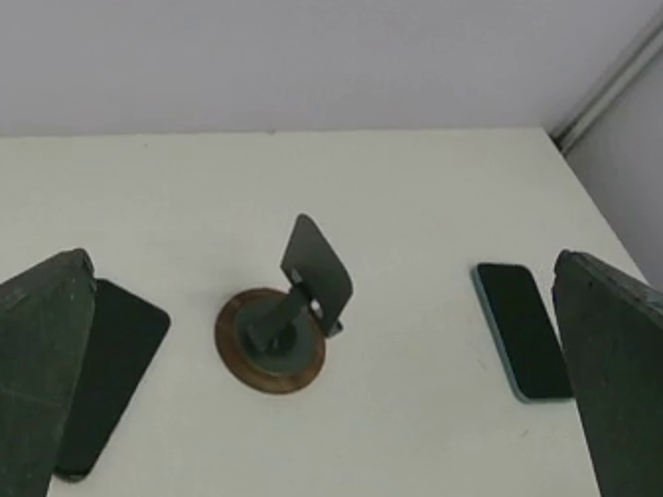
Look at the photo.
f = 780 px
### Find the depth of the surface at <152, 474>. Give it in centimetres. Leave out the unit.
53.9

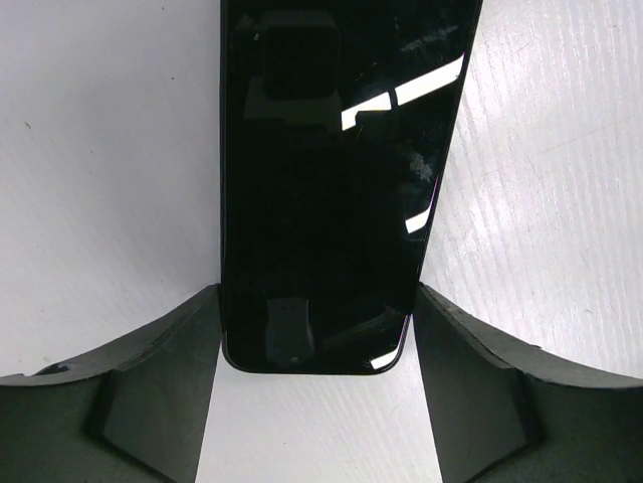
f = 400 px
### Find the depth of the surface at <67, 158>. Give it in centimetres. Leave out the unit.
12.6

